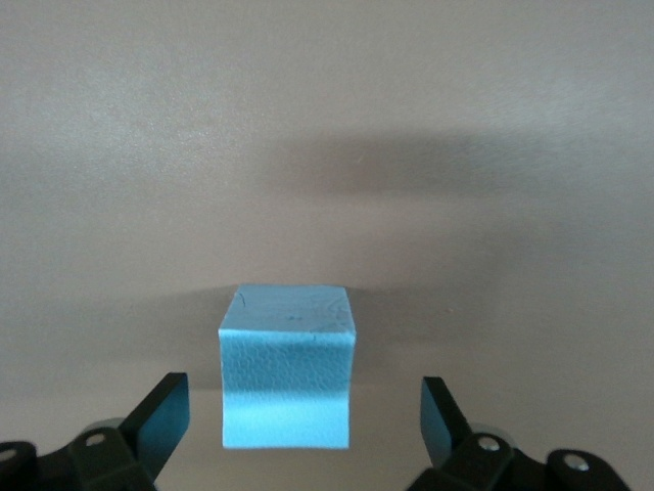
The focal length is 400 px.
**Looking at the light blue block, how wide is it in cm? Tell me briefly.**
Approximately 5.6 cm.

